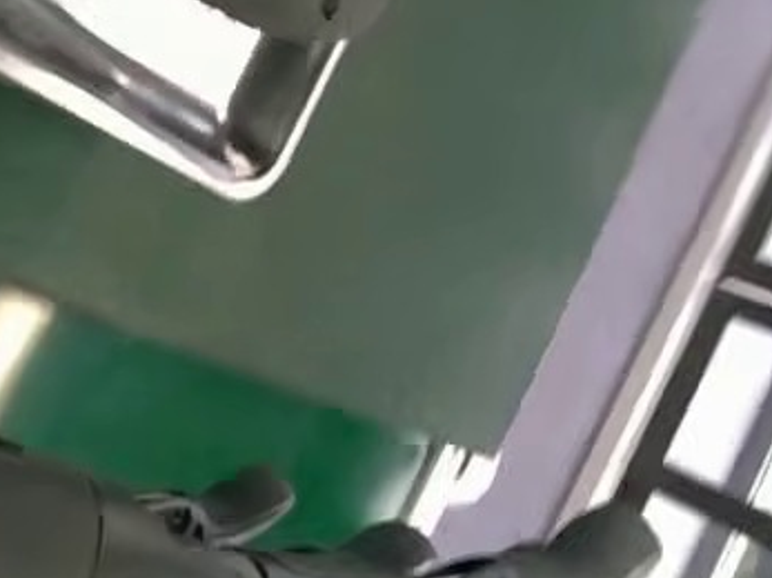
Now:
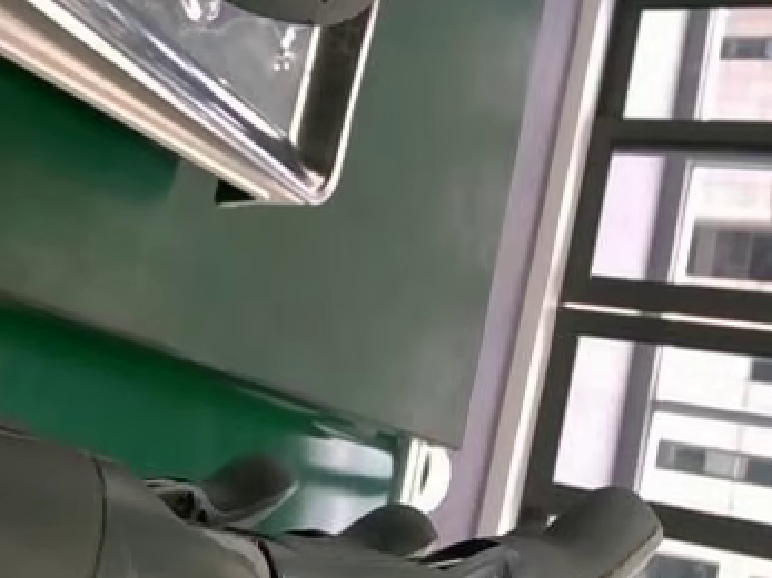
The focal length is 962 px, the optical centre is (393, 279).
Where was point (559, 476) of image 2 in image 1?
[673, 457]
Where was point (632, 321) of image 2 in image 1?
out of view
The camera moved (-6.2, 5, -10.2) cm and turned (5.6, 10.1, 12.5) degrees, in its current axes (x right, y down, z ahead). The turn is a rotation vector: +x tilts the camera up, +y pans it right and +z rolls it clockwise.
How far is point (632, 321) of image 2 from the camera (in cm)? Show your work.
Same point in image 1: out of view, so can't triangulate
Depth by eye ≈ 284.6 cm
